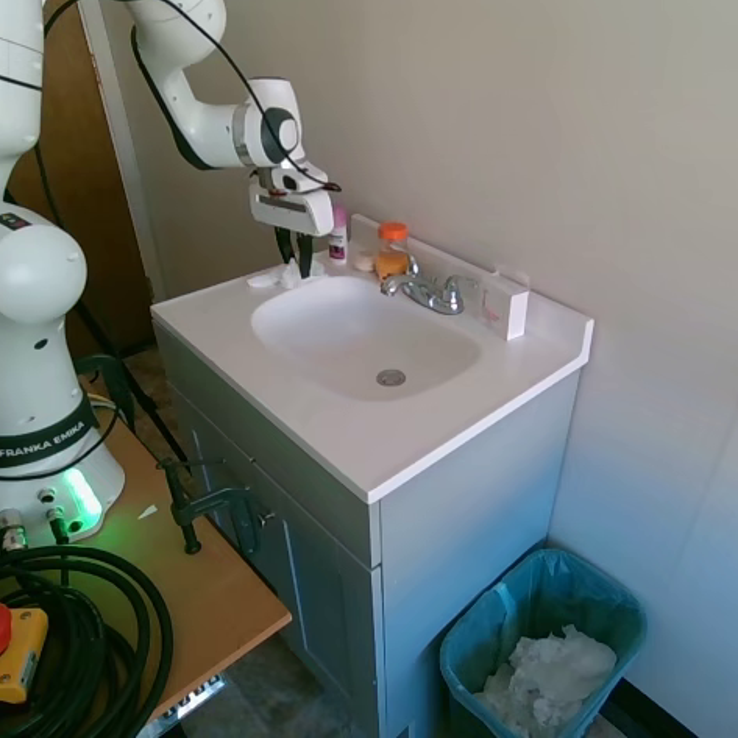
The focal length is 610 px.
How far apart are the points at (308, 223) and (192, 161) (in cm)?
20.6
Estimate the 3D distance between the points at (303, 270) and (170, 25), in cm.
49.1
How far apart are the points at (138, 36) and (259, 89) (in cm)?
21.3
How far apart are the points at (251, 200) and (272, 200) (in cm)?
6.3
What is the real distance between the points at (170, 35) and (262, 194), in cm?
40.5
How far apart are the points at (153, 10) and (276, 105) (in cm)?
27.6
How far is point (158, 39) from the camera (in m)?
0.75
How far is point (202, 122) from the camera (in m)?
0.94
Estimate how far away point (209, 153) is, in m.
0.96
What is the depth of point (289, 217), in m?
1.11
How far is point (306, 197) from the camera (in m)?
1.04
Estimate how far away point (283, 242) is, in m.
1.17
